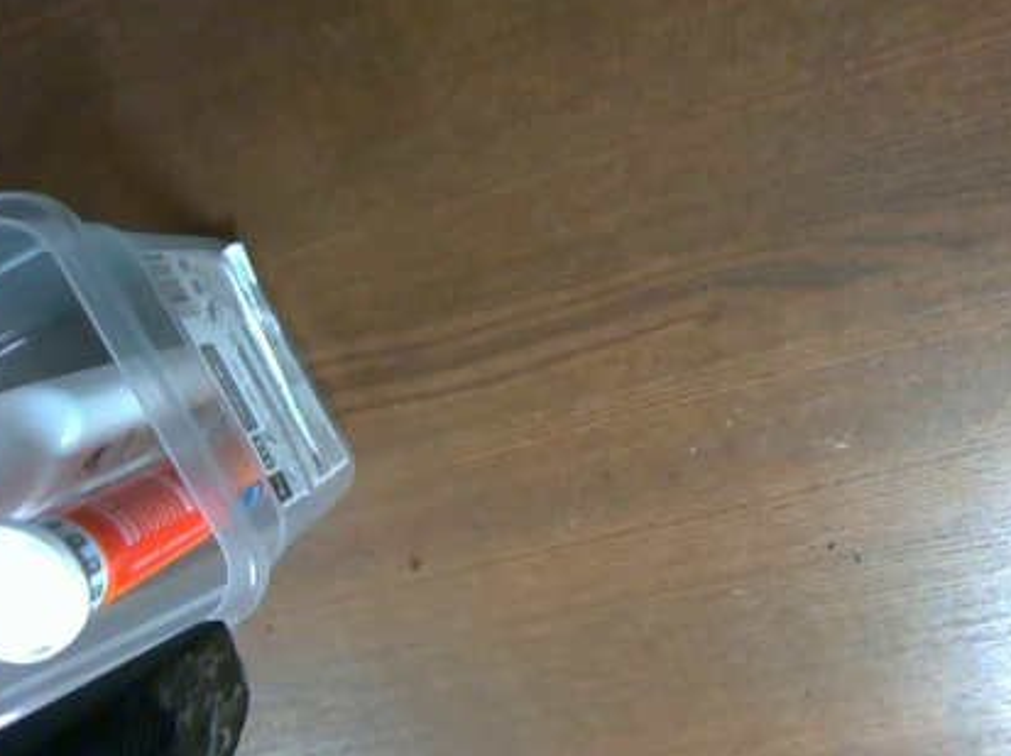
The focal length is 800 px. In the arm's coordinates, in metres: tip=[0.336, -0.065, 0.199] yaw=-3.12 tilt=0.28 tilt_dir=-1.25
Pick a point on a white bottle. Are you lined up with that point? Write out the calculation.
White bottle: at (55, 431)
Spot straight below the gripper: (671, 378)
Offset right in the image ≈ -0.169 m
Offset up in the image ≈ -0.002 m
Image right, in the arm's axes = (cos(yaw), sin(yaw)) = (cos(-3.12), sin(-3.12)) = (-1.000, -0.022)
Image up, in the arm's axes = (-sin(yaw), cos(yaw)) = (0.022, -1.000)
Move = offset right × image right + offset up × image up = -0.169 × (-1.000, -0.022) + (-0.002) × (0.022, -1.000) = (0.169, 0.006) m
Goal = tip + move = (0.336, -0.065) + (0.169, 0.006) = (0.505, -0.059) m
Distance to move = √(0.169² + 0.006²) = 0.169 m
Lined up (within 0.02 m)? 0.169 ≥ 0.02, so no
